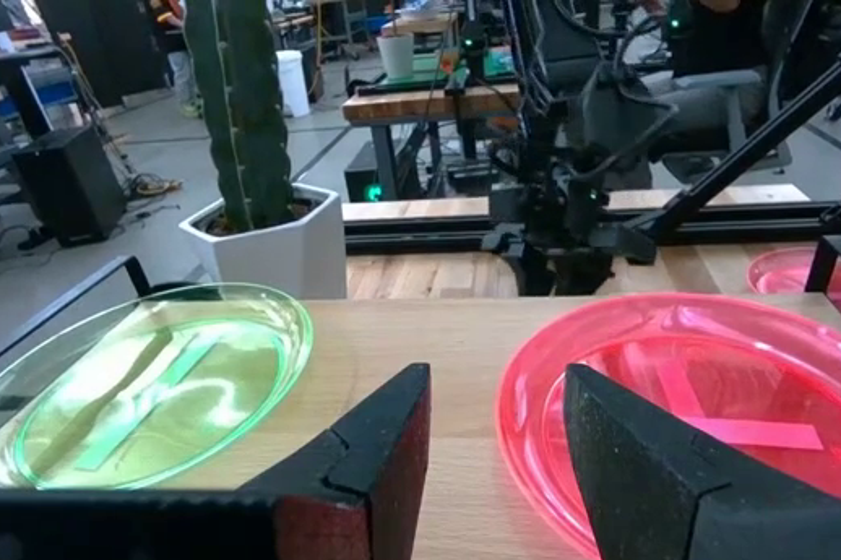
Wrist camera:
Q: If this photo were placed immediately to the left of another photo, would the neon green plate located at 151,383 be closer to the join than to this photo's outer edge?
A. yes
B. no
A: B. no
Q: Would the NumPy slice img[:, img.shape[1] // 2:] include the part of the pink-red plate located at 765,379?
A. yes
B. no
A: A. yes
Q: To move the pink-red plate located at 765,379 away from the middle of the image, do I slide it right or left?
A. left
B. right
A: B. right
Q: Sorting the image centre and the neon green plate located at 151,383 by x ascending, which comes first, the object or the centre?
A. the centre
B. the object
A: B. the object
